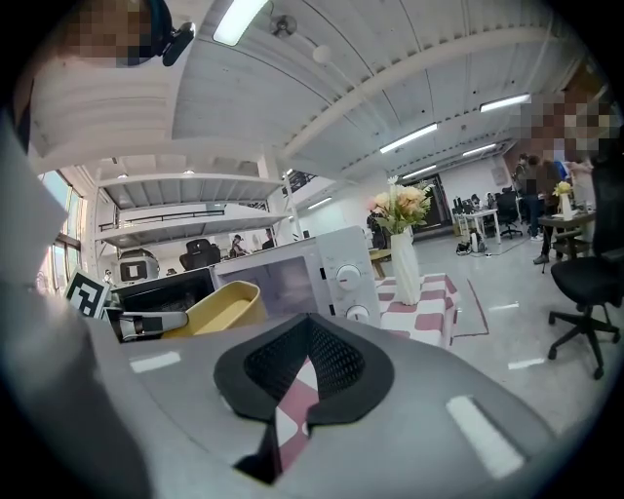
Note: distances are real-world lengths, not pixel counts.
How much distance lies between pixel (246, 169) and pixel (317, 181), point to point? Round it.
Answer:
2.2 meters.
How much distance lies between pixel (349, 147) and pixel (239, 231), point to point? Round it.
Answer:
2.9 meters.
How much distance lies between pixel (399, 321) and pixel (335, 374), point to point? Round it.
Answer:
0.3 meters.
Pixel (239, 231) — depth? Round it.
Answer:
1.9 meters.
